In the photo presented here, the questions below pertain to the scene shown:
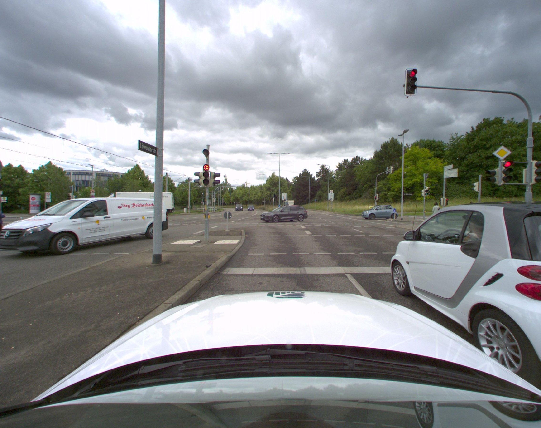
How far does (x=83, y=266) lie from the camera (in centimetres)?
614

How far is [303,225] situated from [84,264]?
41.4 feet

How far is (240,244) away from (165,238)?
165 inches

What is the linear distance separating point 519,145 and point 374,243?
51.8 meters

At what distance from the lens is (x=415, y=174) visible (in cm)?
4508

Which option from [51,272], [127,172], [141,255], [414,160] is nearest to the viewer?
[51,272]

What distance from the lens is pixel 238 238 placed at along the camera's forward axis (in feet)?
34.1

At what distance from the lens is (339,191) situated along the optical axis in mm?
76347

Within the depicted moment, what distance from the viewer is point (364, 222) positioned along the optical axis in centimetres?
1890

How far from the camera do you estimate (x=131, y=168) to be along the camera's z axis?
65266 mm

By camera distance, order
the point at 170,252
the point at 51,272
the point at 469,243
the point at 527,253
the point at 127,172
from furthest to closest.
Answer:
the point at 127,172 > the point at 170,252 > the point at 51,272 > the point at 469,243 > the point at 527,253

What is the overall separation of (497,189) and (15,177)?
10510 cm

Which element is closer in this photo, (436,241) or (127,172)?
(436,241)

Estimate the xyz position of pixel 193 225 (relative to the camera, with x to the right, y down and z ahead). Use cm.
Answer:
(-585, 85, 1817)

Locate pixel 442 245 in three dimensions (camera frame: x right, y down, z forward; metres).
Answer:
(2.12, 0.38, 2.74)

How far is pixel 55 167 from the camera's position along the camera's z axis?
5787cm

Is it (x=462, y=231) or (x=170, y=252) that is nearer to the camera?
(x=462, y=231)

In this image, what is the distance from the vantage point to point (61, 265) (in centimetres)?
637

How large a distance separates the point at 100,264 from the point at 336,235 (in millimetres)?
9174

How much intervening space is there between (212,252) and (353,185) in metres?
71.2

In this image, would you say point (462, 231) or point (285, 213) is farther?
point (285, 213)

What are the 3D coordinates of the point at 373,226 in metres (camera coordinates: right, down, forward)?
(6.92, 0.84, 15.11)

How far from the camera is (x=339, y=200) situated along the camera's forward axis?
75.5 metres
